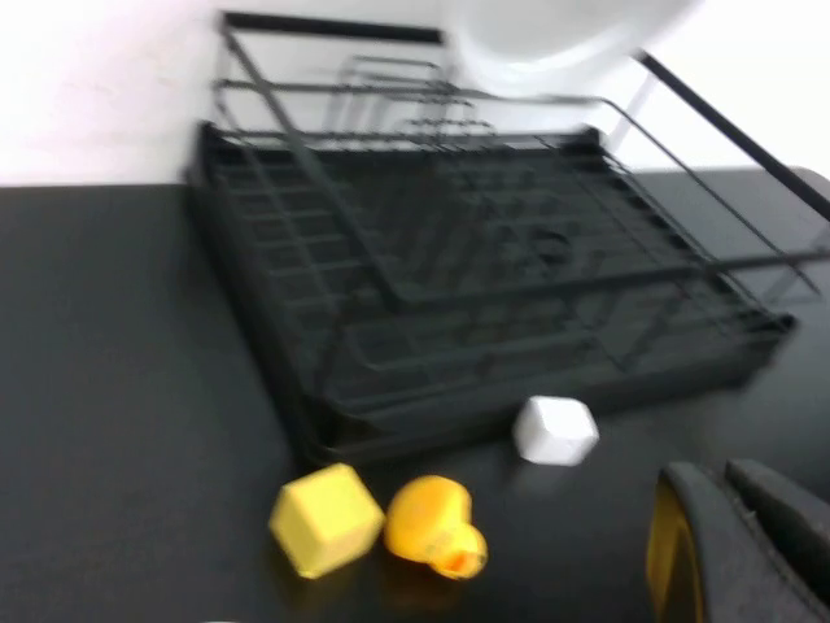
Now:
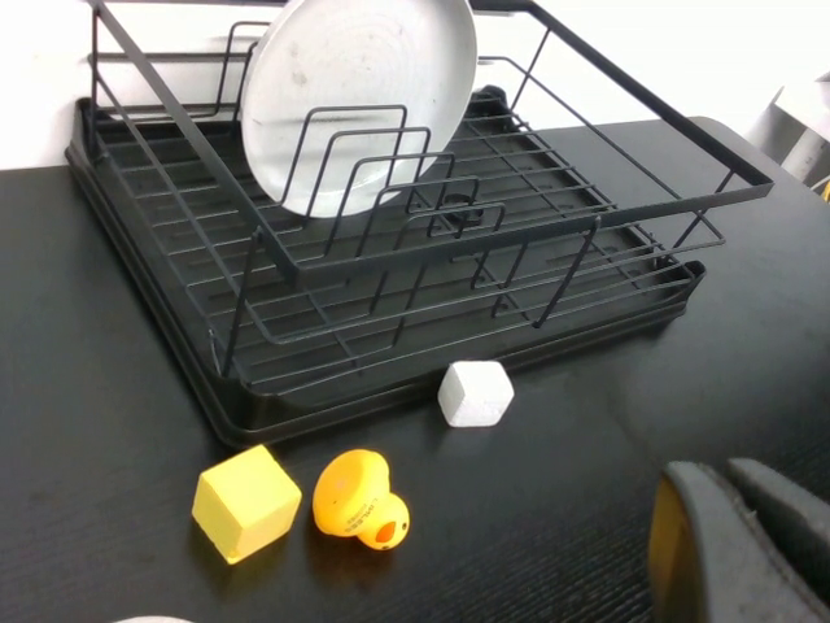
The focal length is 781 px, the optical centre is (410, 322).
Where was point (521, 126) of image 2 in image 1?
[619, 168]
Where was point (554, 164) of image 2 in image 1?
[649, 209]
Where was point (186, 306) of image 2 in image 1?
[282, 324]
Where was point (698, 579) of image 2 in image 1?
on the gripper
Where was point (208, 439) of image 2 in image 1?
[290, 453]
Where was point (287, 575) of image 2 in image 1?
[359, 593]
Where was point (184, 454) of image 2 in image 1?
[267, 467]
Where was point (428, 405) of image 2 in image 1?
[506, 439]
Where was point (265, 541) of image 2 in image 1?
[341, 558]
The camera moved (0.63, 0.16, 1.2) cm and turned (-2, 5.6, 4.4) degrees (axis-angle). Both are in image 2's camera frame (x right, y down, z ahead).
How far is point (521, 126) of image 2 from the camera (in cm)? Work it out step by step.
In image 1: (619, 168)
Lens distortion: small
Corrected for the turn = (619, 168) rotated by (2, -5.6, -4.4) degrees = (527, 130)
Parallax in x = 527 - 521 = 6 px, too small to triangulate
Depth: about 86.5 cm
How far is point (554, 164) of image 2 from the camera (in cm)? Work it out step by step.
In image 1: (649, 209)
Lens distortion: small
Corrected for the turn = (649, 209) rotated by (2, -5.6, -4.4) degrees = (559, 169)
Parallax in x = 559 - 554 = 5 px, too small to triangulate
Depth: about 82.5 cm
